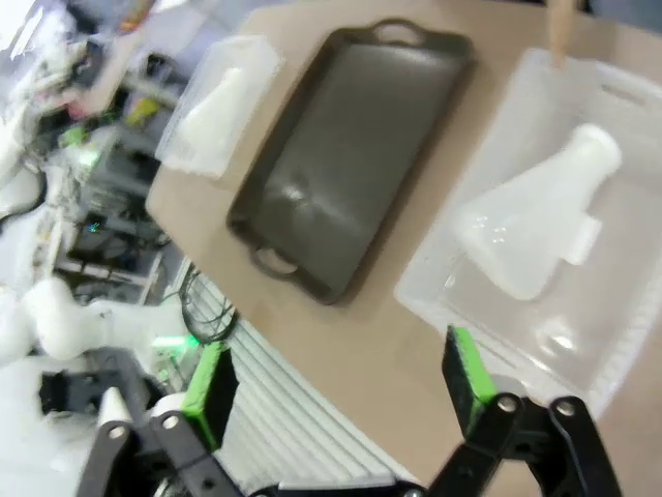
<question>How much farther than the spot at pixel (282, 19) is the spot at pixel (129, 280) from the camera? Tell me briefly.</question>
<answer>I'd say 1.784 meters.</answer>
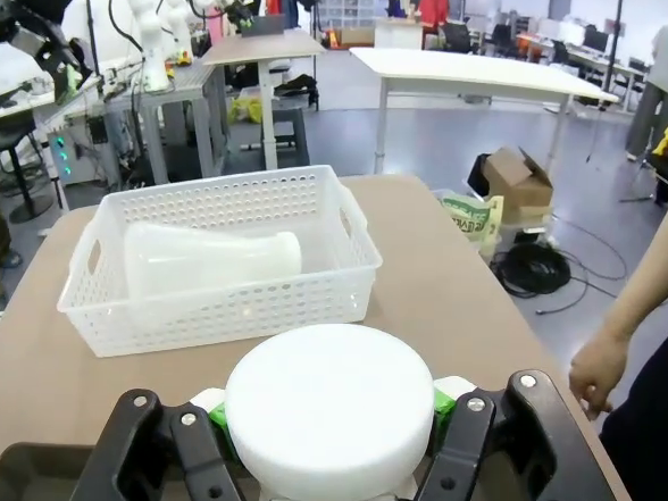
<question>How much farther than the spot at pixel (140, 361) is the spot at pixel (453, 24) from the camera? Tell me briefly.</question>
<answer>I'd say 3.984 meters.</answer>
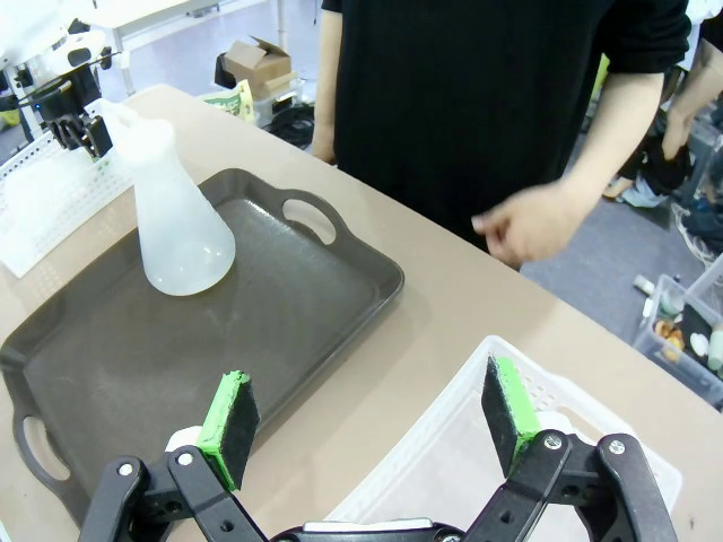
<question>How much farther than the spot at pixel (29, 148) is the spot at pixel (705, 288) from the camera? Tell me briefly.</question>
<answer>I'd say 0.750 meters.</answer>
